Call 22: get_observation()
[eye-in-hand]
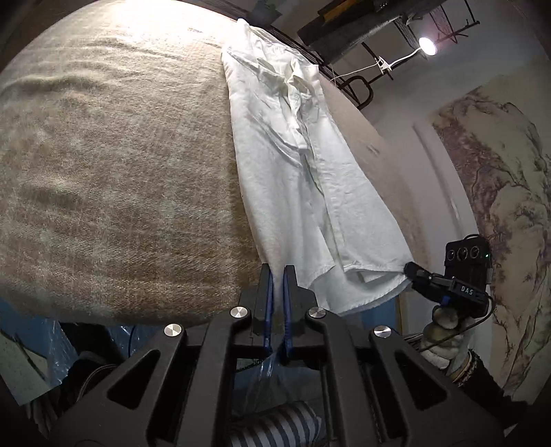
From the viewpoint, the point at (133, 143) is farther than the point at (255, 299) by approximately 0.03 meters.
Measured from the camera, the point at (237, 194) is 0.18 meters away.
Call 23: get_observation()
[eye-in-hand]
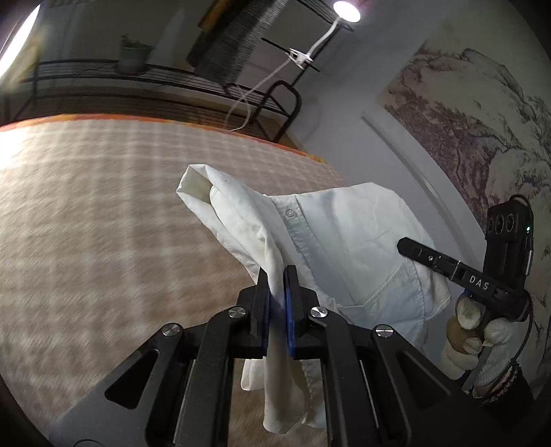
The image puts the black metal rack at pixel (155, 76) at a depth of 0.65 meters.
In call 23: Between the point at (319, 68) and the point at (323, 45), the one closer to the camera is the point at (323, 45).
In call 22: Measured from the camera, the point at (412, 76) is 1.14 meters away.
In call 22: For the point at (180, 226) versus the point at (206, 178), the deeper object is the point at (206, 178).
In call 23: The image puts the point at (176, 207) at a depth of 0.25 meters.
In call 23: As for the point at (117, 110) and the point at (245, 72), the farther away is the point at (245, 72).
